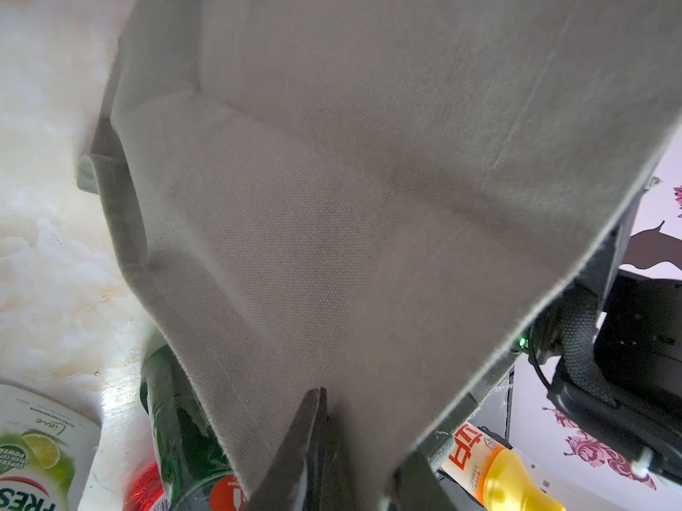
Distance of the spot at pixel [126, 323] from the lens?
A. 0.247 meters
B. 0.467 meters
A
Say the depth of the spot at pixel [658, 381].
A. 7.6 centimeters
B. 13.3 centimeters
B
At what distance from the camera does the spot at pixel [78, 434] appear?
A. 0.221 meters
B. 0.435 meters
A
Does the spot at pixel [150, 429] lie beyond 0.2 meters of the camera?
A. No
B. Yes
B
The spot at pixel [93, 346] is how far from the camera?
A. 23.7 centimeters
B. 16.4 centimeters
A
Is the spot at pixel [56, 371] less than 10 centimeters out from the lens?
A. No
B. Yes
A
